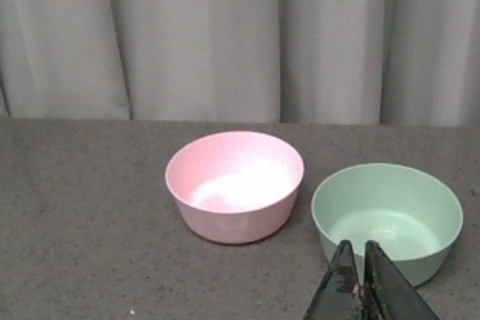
To pick up the pink round plastic bowl at column 234, row 180, how wide is it across? Answer in a sentence. To fit around the pink round plastic bowl at column 234, row 180, the fingers should spread 11.9cm.
depth from camera for the pink round plastic bowl at column 234, row 180
Answer in a sentence. The scene depth at the pink round plastic bowl at column 234, row 180 is 58.7cm.
